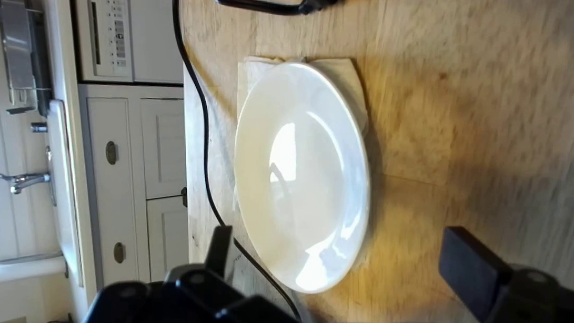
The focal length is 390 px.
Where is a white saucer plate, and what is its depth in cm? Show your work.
Position in the image: (303, 176)
Endpoints: (294, 61), (310, 293)
Size in the image = √((310 − 294)² + (293 − 61)²) = 233 px
Physical size ≈ 17.0 cm
Depth = focal length × physical size ÷ size in the image = 390 × 17.0 ÷ 233 = 28.5 cm
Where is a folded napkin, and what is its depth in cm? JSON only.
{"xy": [350, 82], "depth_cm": 24.9}
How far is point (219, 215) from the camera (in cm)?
44.0
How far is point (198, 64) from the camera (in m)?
0.440
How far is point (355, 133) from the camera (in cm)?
23.9
